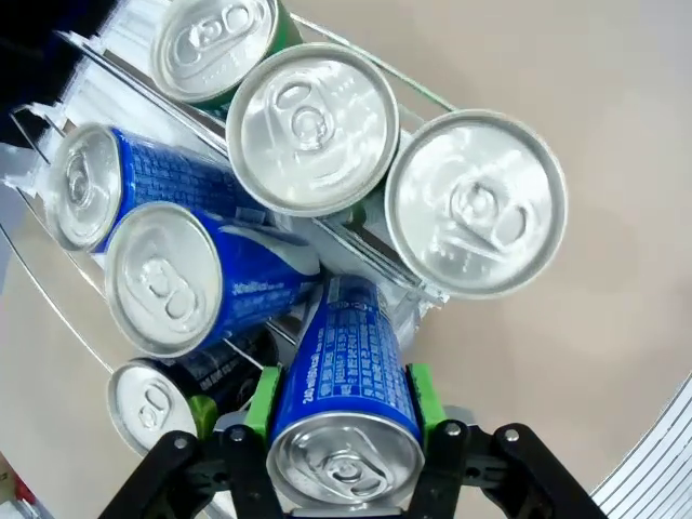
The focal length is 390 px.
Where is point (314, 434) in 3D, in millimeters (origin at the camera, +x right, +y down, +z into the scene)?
(-9, 48, 100)

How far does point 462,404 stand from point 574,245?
13.4cm

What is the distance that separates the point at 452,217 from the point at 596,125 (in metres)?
0.201

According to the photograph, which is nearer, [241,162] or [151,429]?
[241,162]

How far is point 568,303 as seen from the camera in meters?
0.234

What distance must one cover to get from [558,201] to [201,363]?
158mm

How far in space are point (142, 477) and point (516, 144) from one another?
13.8 cm

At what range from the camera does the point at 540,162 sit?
10.0 cm

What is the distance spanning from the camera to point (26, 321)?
1.048 ft

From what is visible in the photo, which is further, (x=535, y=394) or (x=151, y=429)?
(x=535, y=394)

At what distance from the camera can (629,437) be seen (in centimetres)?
23.2

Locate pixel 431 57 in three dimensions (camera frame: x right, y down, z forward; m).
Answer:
(0.057, -0.137, 0.233)

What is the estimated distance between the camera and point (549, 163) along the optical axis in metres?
0.099

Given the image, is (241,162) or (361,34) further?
(361,34)

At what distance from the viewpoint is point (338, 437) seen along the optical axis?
0.101 m

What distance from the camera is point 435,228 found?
105 millimetres

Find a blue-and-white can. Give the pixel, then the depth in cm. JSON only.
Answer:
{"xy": [348, 346], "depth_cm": 13.4}

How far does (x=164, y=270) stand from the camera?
11.9 cm
